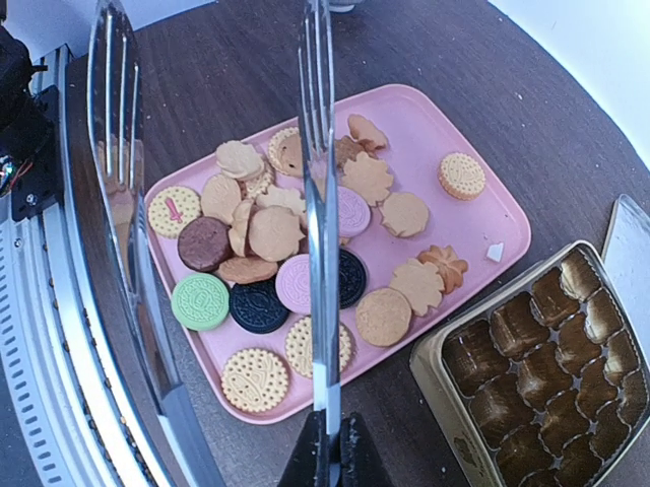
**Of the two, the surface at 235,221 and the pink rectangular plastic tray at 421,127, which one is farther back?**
That would be the pink rectangular plastic tray at 421,127.

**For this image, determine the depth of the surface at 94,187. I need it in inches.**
Depth: 11.1 in.

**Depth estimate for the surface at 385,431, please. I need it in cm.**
The depth is 22.7 cm.

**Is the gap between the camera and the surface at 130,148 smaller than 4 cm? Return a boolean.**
false

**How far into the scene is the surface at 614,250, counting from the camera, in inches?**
11.7 in or so.

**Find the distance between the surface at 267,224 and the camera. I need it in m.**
That's 0.245 m.

